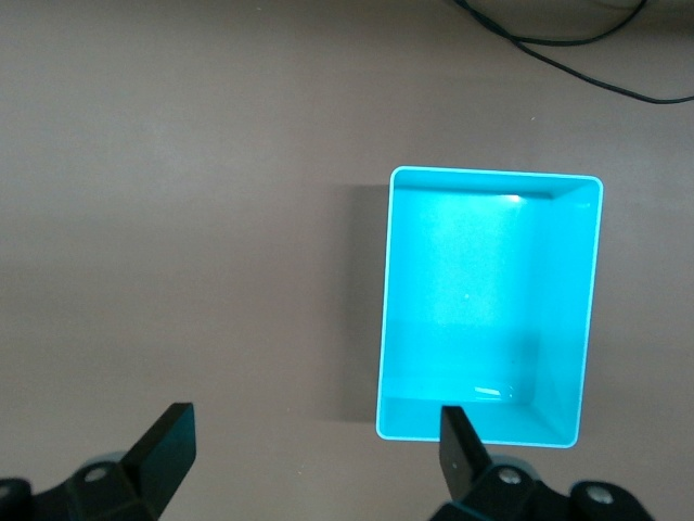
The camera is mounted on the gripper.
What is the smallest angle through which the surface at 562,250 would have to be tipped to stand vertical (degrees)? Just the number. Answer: 3
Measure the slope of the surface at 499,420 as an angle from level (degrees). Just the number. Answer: 87
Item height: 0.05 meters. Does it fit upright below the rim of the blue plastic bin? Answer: yes
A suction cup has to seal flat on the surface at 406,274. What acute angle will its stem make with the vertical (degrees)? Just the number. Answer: 0
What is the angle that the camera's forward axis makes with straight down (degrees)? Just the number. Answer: 5
